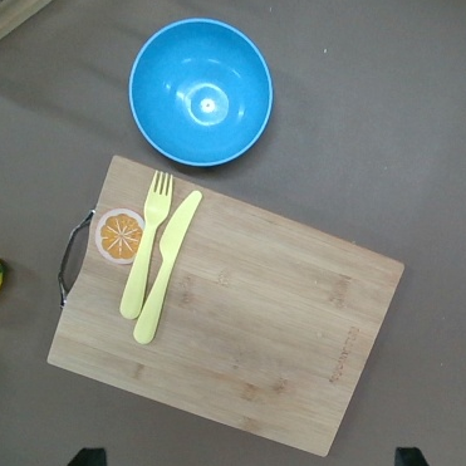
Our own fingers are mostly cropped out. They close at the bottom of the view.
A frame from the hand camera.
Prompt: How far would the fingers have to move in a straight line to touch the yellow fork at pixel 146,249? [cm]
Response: 38 cm

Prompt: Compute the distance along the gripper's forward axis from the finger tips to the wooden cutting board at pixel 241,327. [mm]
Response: 366 mm

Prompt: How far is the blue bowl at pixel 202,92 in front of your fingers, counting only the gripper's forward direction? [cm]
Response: 36 cm

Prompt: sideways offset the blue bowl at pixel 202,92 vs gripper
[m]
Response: left: 0.07 m

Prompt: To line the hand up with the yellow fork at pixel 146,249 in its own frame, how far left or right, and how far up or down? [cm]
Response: left: 13 cm, up: 6 cm

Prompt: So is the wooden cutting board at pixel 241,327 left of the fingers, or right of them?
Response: left

